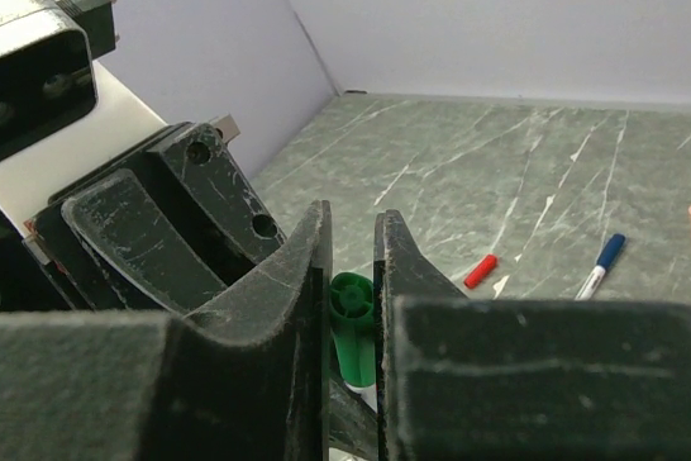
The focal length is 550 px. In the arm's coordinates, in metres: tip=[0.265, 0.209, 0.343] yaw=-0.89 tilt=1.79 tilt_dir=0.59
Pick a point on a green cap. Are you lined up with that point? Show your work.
Green cap: pixel (348, 289)
Spot straight below the gripper: below the image
Gap right in the image ~ -0.002 m
Gap up in the image ~ -0.022 m, ignoring height (the point only appears above the landing spot because of the viewpoint)
Image right, in the arm's axes = (cos(yaw), sin(yaw)) = (cos(-0.89), sin(-0.89)) = (0.629, -0.777)
Image up, in the arm's axes = (-sin(yaw), cos(yaw)) = (0.777, 0.629)
Move = gap right * image right + gap up * image up = -0.002 * (0.629, -0.777) + (-0.022) * (0.777, 0.629) = (-0.018, -0.012) m
Target = tip + move = (0.265, 0.209) + (-0.018, -0.012) = (0.247, 0.197) m
Length of the move = sqrt((-0.018)**2 + (-0.012)**2) = 0.022 m
Lined up (within 0.02 m)? 0.022 >= 0.02, so no
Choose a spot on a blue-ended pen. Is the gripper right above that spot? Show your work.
Blue-ended pen: pixel (616, 239)
Spot straight below the gripper: below the image
Gap right in the image ~ 0.104 m
Gap up in the image ~ 0.266 m
Image right, in the arm's axes = (cos(yaw), sin(yaw)) = (cos(-0.89), sin(-0.89)) = (0.629, -0.777)
Image up, in the arm's axes = (-sin(yaw), cos(yaw)) = (0.777, 0.629)
Move = gap right * image right + gap up * image up = 0.104 * (0.629, -0.777) + 0.266 * (0.777, 0.629) = (0.272, 0.087) m
Target = tip + move = (0.265, 0.209) + (0.272, 0.087) = (0.537, 0.296) m
Length of the move = sqrt(0.272**2 + 0.087**2) = 0.286 m
Lined up (within 0.02 m)? 0.286 >= 0.02, so no
